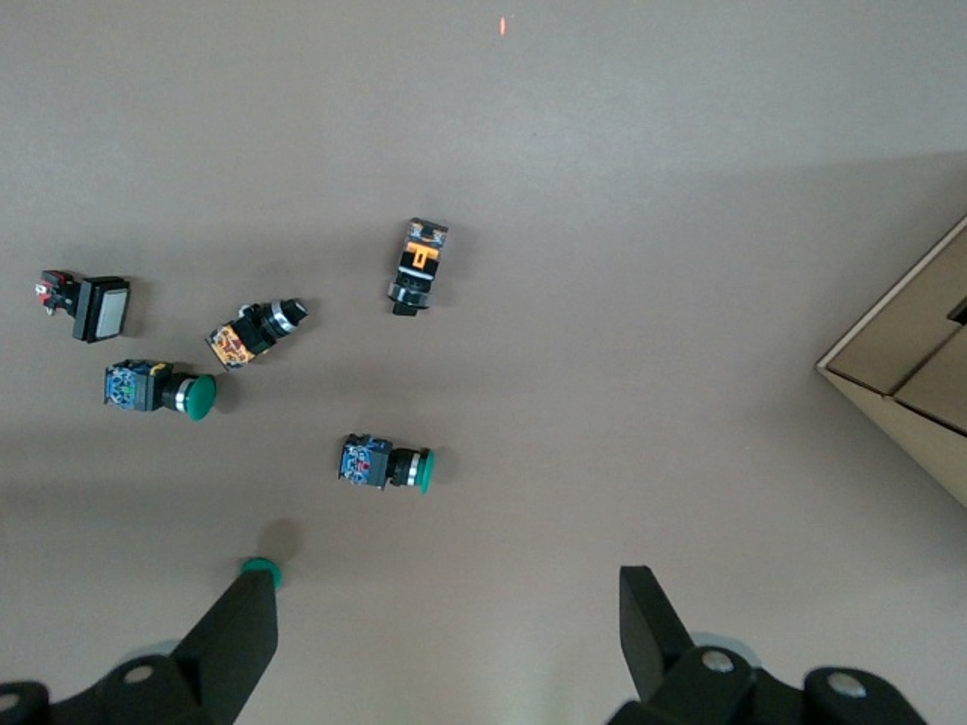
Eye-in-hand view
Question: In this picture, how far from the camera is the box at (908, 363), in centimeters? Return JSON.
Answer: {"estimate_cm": 43.3}

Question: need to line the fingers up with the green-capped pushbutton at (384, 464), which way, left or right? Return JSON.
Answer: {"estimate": "left"}

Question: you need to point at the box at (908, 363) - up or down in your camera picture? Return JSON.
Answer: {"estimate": "up"}

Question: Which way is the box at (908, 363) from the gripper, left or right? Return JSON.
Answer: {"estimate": "right"}

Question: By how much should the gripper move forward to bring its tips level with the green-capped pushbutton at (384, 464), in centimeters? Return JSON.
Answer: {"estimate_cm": 33.2}

